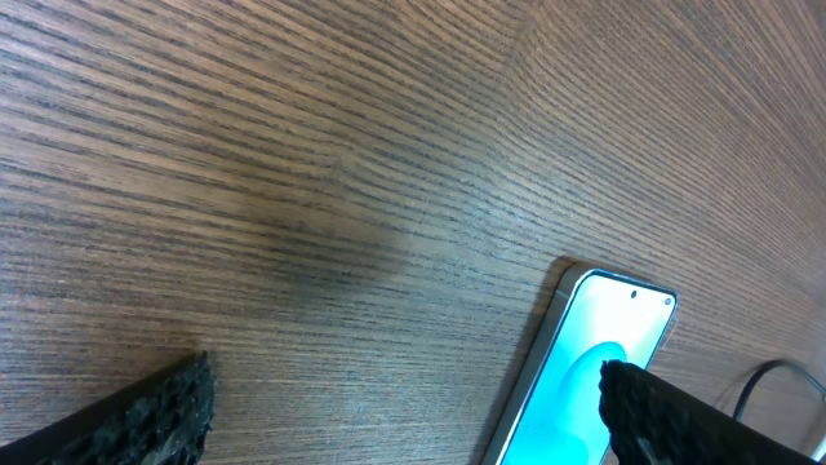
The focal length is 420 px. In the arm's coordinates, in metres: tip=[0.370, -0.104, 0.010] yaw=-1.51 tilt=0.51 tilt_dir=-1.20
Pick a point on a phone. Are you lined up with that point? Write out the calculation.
Phone: pixel (612, 310)
Spot straight below the gripper: (368, 330)
Error right in the picture ≈ 0.094 m
Error up in the picture ≈ -0.014 m (measured in the arm's xy plane; from this camera angle, the point appears above the landing spot)
Picture right, in the arm's axes = (cos(yaw), sin(yaw)) = (cos(-1.51), sin(-1.51)) = (0.061, -0.998)
Picture up, in the arm's axes = (-sin(yaw), cos(yaw)) = (0.998, 0.061)
Move = error right * picture right + error up * picture up = 0.094 * (0.061, -0.998) + (-0.014) * (0.998, 0.061) = (-0.008, -0.095) m
Target = tip + move = (0.370, -0.104) + (-0.008, -0.095) = (0.362, -0.199) m
Length of the move = sqrt((-0.008)^2 + (-0.095)^2) = 0.095 m
Lined up (within 0.02 m)? 0.095 >= 0.02, so no
